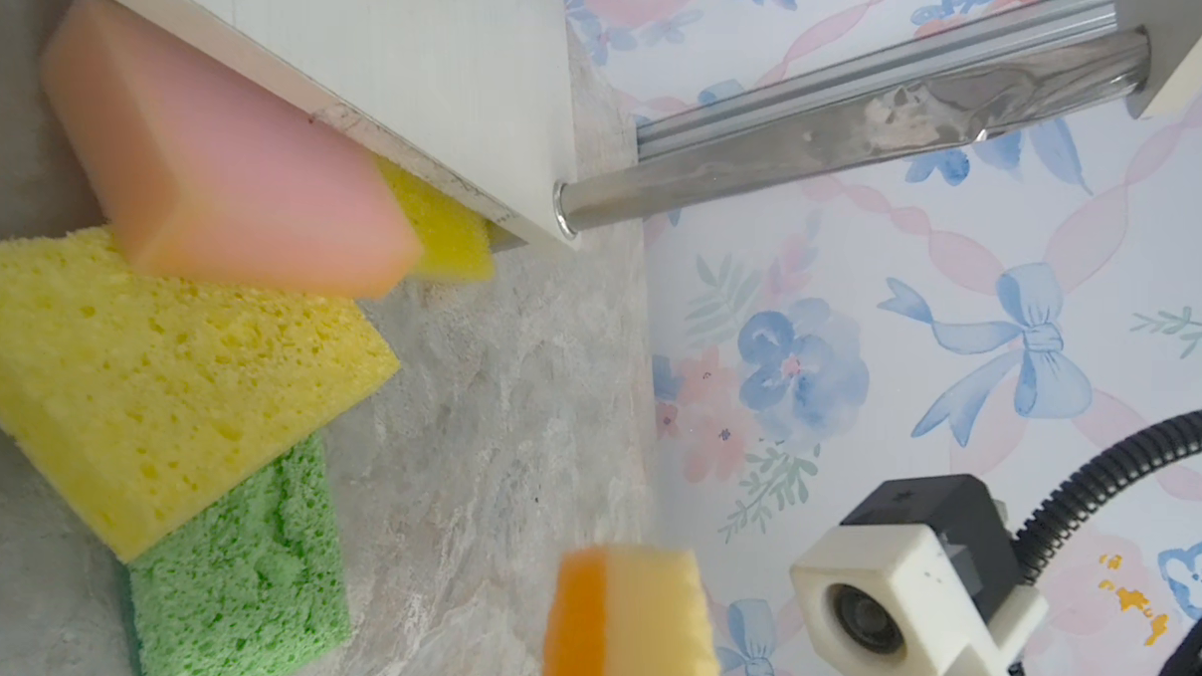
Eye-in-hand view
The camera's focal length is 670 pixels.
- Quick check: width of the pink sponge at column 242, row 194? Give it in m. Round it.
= 0.07
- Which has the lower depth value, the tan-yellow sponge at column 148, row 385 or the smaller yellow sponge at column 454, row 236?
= tan-yellow sponge
